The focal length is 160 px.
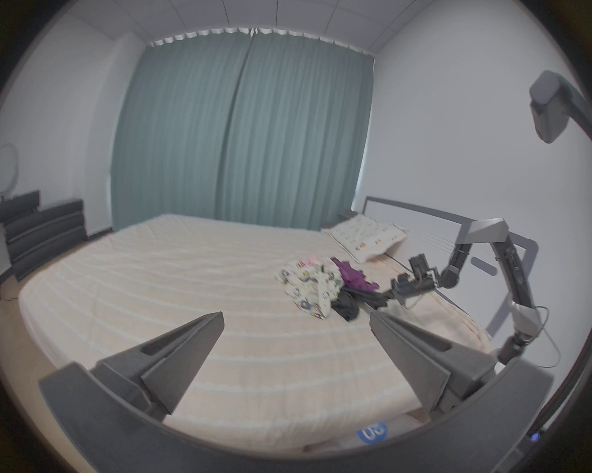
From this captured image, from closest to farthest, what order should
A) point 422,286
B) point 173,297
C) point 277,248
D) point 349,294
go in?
1. point 422,286
2. point 173,297
3. point 349,294
4. point 277,248

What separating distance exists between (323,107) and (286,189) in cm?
106.4

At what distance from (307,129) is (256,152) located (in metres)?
0.62

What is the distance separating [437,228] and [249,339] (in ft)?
3.56

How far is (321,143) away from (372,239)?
4.076 ft

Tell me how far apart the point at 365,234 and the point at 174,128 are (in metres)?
2.31

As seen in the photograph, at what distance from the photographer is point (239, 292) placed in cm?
54.8

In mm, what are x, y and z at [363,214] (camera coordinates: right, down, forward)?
(709, -225, 1575)

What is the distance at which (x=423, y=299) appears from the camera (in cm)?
64.7

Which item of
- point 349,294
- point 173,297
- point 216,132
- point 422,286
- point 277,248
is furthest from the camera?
point 216,132

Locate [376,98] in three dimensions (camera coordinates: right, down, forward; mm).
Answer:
(965, -1650, 1409)

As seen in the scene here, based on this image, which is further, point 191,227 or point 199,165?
point 199,165

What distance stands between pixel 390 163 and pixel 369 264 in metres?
0.97

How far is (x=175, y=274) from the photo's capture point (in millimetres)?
547

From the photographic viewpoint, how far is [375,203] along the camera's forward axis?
141.0cm

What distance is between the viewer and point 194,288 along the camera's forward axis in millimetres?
508

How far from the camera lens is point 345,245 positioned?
122.4 centimetres

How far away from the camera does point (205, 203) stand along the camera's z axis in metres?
1.66

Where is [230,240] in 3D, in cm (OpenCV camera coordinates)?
(-42.9, 2.4, 101.6)

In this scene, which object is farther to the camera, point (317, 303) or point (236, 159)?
point (236, 159)

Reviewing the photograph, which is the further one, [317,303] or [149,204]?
[149,204]

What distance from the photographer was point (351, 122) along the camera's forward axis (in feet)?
5.20

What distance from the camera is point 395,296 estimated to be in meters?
0.45
